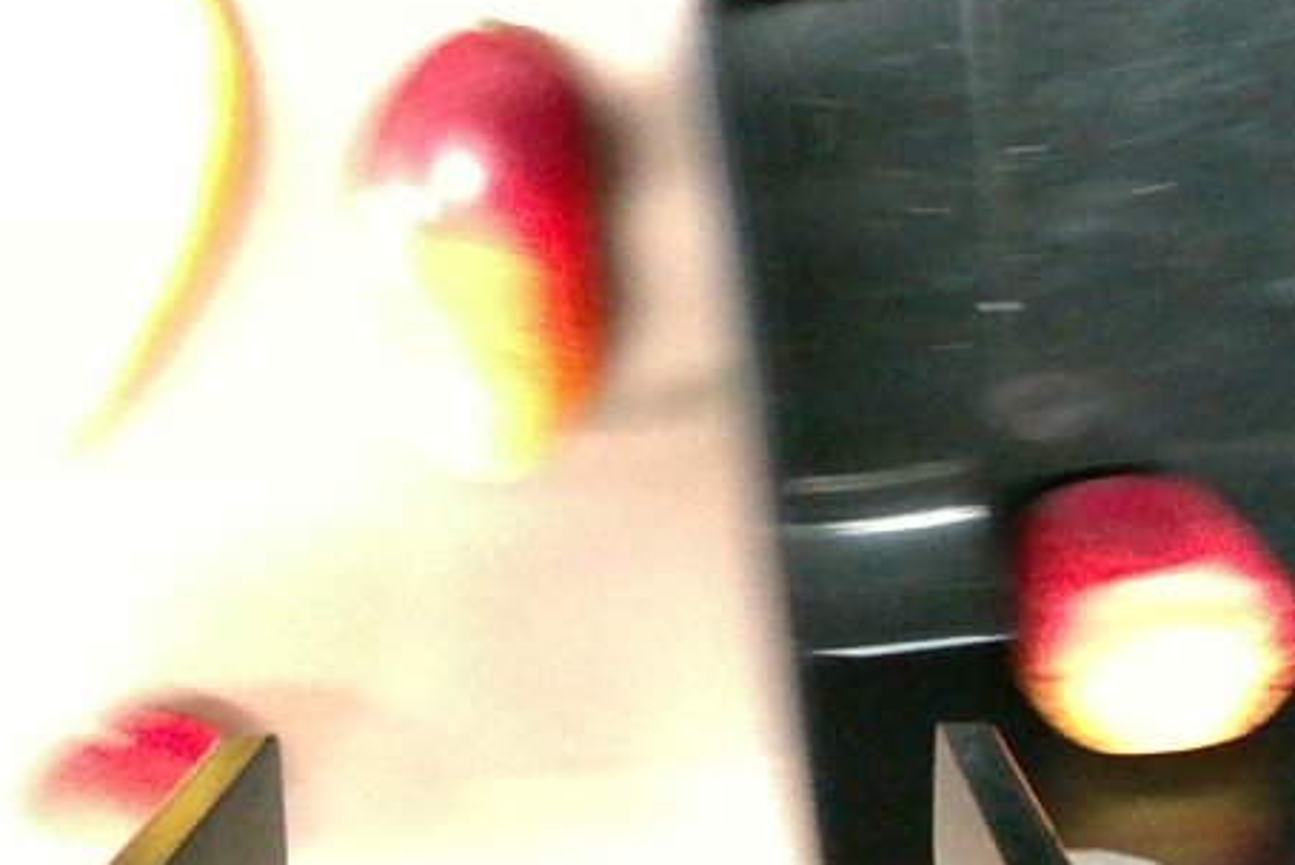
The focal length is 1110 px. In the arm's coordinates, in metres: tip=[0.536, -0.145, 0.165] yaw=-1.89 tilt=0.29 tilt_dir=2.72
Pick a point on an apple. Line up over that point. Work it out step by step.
Apple: at (1153, 618)
Spot straight below the gripper: (665, 332)
Error right in the image: about 0.128 m
Error up in the image: about -0.059 m
Image right, in the arm's axes = (cos(yaw), sin(yaw)) = (cos(-1.89), sin(-1.89)) = (-0.314, -0.949)
Image up, in the arm's axes = (-sin(yaw), cos(yaw)) = (0.949, -0.314)
Move = error right * image right + error up * image up = 0.128 * (-0.314, -0.949) + (-0.059) * (0.949, -0.314) = (-0.096, -0.103) m
Target = tip + move = (0.536, -0.145) + (-0.096, -0.103) = (0.440, -0.248) m
Length of the move = sqrt((-0.096)^2 + (-0.103)^2) = 0.141 m
Lined up already (within 0.02 m)? 0.141 >= 0.02, so no
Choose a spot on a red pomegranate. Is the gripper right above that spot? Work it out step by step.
Red pomegranate: at (138, 760)
Spot straight below the gripper: (665, 332)
Error right in the image: about -0.169 m
Error up in the image: about -0.132 m
Image right, in the arm's axes = (cos(yaw), sin(yaw)) = (cos(-1.89), sin(-1.89)) = (-0.314, -0.949)
Image up, in the arm's axes = (-sin(yaw), cos(yaw)) = (0.949, -0.314)
Move = error right * image right + error up * image up = -0.169 * (-0.314, -0.949) + (-0.132) * (0.949, -0.314) = (-0.072, 0.202) m
Target = tip + move = (0.536, -0.145) + (-0.072, 0.202) = (0.464, 0.057) m
Length of the move = sqrt((-0.072)^2 + 0.202^2) = 0.214 m
Lined up (within 0.02 m)? 0.214 >= 0.02, so no
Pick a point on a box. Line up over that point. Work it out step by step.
Box: at (1136, 152)
Spot straight below the gripper: (665, 332)
Error right in the image: about 0.131 m
Error up in the image: about 0.051 m
Image right, in the arm's axes = (cos(yaw), sin(yaw)) = (cos(-1.89), sin(-1.89)) = (-0.314, -0.949)
Image up, in the arm's axes = (-sin(yaw), cos(yaw)) = (0.949, -0.314)
Move = error right * image right + error up * image up = 0.131 * (-0.314, -0.949) + 0.051 * (0.949, -0.314) = (0.007, -0.140) m
Target = tip + move = (0.536, -0.145) + (0.007, -0.140) = (0.543, -0.285) m
Length of the move = sqrt(0.007^2 + (-0.140)^2) = 0.140 m
Lined up already (within 0.02 m)? 0.140 >= 0.02, so no
